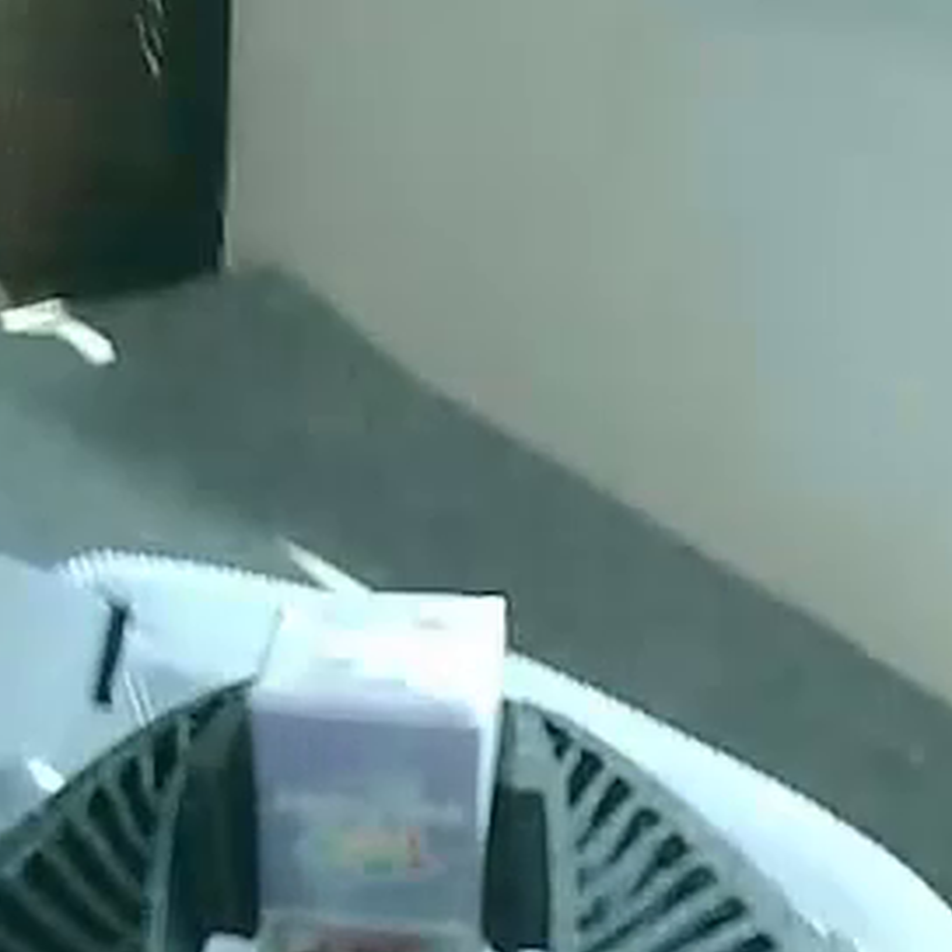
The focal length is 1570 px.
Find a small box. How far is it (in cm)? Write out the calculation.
Location: (376, 687)
Edge pixels: (260, 934), (481, 934)
Span in pixels = 481 - 260 = 221 px
Physical span ≈ 1.7 cm
Distance from the camera = focal length * physical span / span in pixels = 1570 * 1.7 / 221 = 12.1 cm
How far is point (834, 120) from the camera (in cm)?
51.6
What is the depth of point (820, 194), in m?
0.53
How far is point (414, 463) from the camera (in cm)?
65.4
